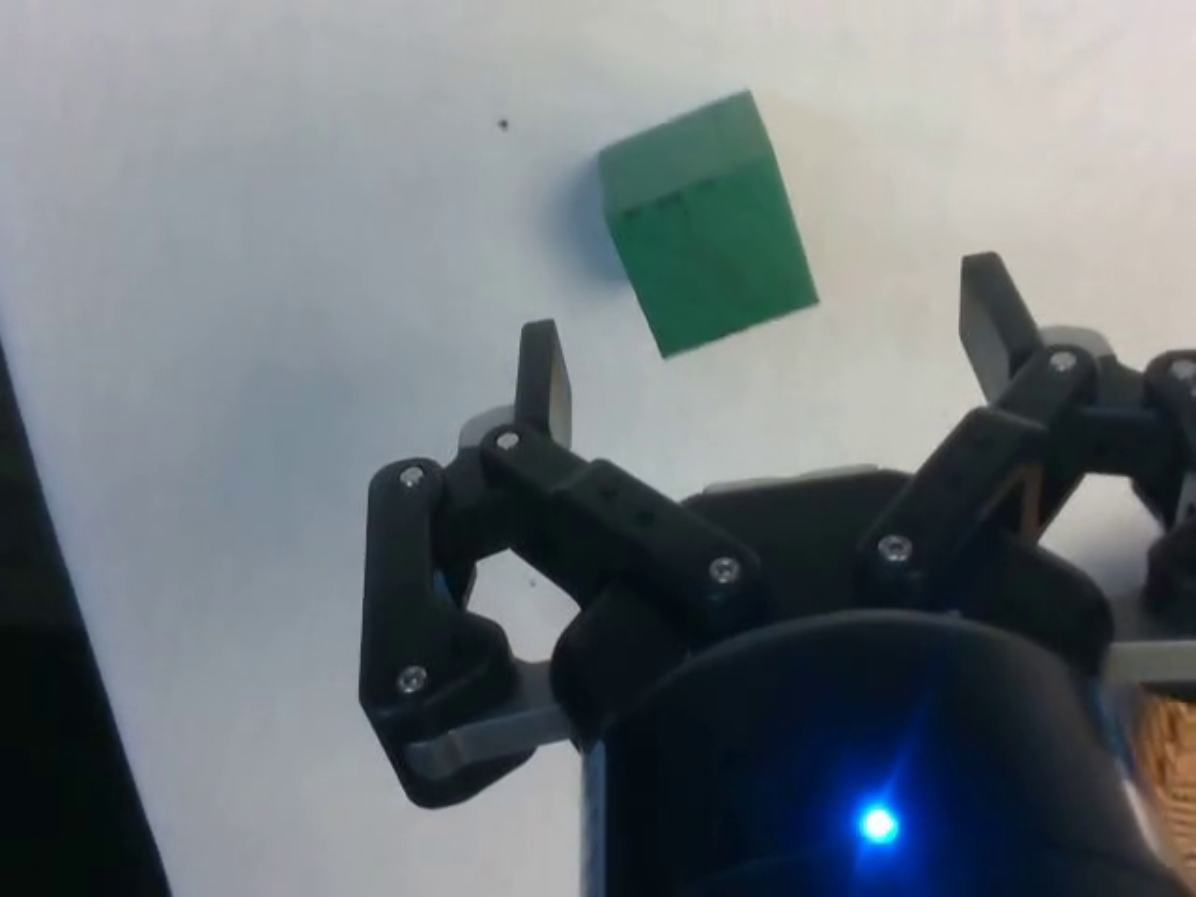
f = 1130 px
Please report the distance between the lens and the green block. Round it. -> About 30 cm
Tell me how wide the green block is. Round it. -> About 5 cm
